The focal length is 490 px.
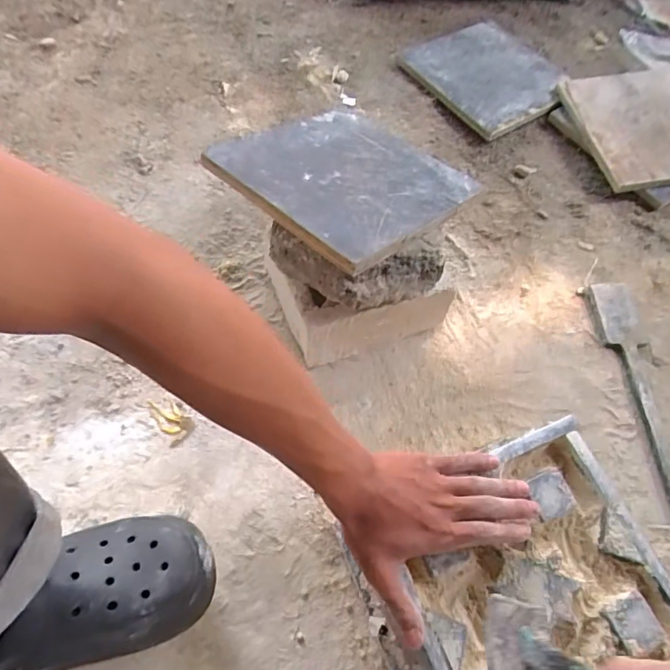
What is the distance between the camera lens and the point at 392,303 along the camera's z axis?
56.7 cm

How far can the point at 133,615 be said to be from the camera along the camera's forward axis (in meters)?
0.417

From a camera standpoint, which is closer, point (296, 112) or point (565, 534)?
point (565, 534)

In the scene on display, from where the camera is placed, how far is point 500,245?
75.6cm

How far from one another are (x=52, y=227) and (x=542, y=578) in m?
0.447

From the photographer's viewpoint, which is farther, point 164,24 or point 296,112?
point 164,24

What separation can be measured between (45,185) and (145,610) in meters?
0.368

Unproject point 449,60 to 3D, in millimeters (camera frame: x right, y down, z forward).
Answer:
(217, -523, 935)

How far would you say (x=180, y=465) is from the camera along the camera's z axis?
0.557m

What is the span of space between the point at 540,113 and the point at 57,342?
2.848ft

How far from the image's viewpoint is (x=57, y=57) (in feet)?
2.873

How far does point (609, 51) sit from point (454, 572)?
3.751ft

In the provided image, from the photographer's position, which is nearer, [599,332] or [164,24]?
[599,332]

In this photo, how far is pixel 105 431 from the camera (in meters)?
0.571

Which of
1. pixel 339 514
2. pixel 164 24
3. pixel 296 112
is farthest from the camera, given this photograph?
pixel 164 24

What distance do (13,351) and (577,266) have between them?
31.11 inches

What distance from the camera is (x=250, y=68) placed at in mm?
889

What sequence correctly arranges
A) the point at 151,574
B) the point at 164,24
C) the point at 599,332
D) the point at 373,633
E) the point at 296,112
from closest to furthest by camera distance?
the point at 151,574
the point at 373,633
the point at 599,332
the point at 296,112
the point at 164,24

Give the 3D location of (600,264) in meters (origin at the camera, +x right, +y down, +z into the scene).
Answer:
(0.404, -0.107, 0.748)

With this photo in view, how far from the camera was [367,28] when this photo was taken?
0.992 m

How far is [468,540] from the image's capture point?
0.407m

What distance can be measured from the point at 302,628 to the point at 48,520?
0.894 feet

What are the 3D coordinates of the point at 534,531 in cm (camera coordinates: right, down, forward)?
(18.2, 17.9, 44.7)
